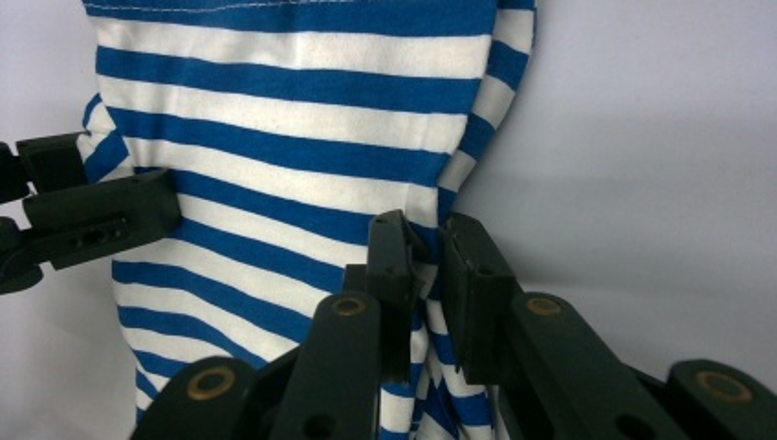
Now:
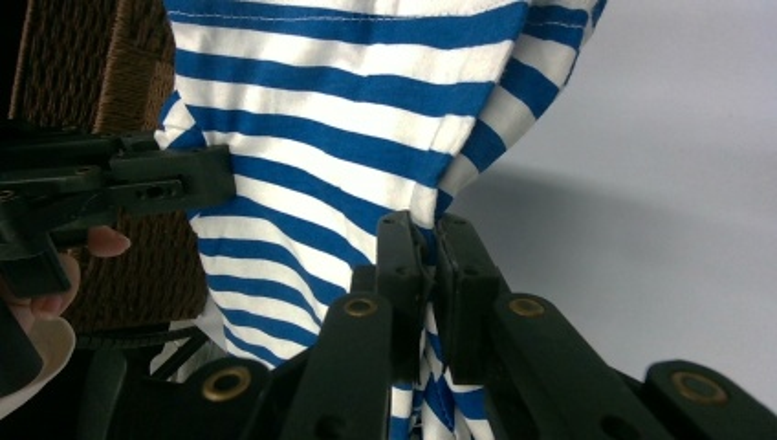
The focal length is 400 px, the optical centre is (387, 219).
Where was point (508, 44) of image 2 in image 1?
moved
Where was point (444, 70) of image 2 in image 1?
moved
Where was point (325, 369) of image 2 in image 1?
on the gripper
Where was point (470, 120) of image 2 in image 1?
moved
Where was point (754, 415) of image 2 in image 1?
on the gripper
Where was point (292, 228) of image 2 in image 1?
moved
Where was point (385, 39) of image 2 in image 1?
moved
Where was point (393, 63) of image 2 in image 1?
moved
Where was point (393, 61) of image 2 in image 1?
moved
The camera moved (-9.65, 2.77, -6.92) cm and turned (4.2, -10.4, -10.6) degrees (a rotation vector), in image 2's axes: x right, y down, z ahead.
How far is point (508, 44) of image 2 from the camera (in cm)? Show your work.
In image 1: it moved, so can't triangulate
Depth by eye ≈ 8.2 cm
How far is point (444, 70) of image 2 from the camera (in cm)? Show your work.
In image 1: it moved, so can't triangulate
Depth by eye ≈ 9.0 cm
